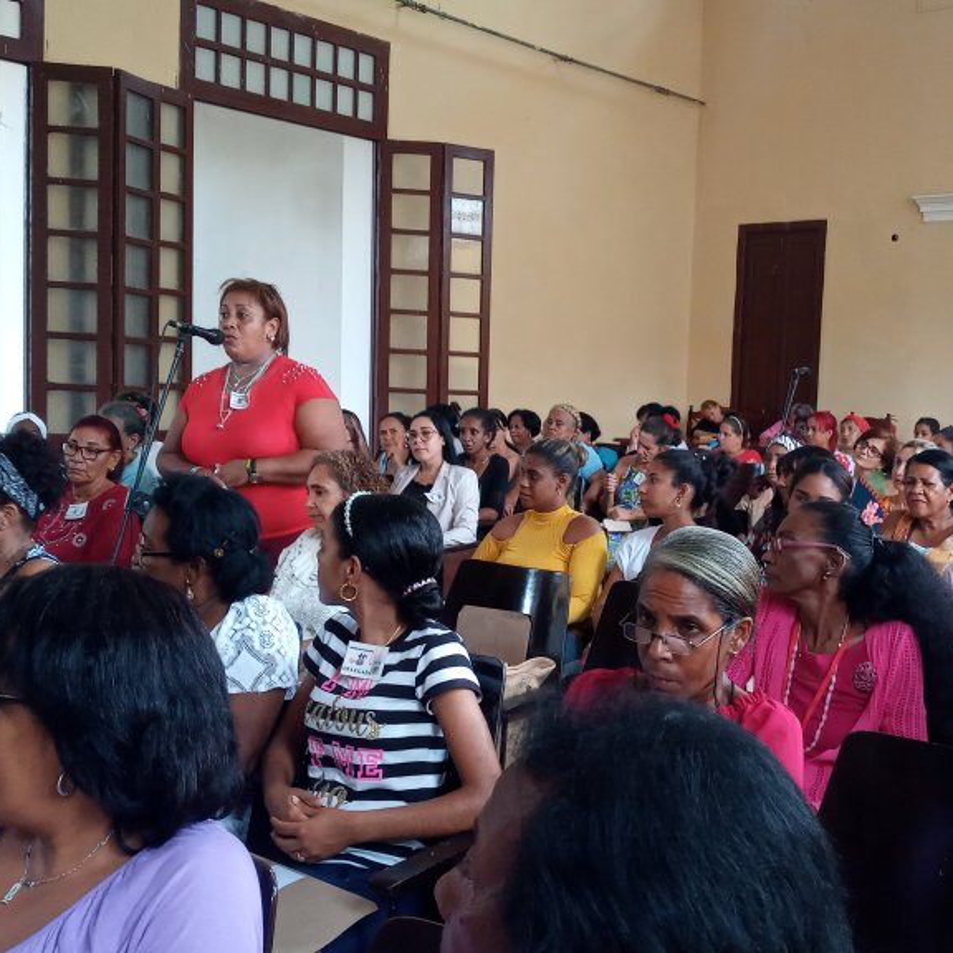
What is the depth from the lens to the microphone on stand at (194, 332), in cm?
327.3
